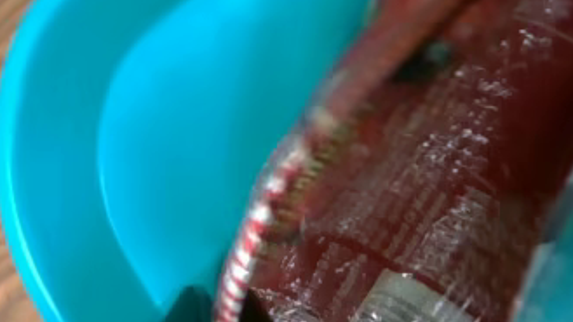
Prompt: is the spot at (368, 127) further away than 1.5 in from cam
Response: yes

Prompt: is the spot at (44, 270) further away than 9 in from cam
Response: no

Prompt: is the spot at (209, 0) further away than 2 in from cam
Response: yes

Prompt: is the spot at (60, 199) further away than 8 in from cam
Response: no

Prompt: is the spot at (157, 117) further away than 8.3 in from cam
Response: no

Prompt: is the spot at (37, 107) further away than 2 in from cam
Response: yes

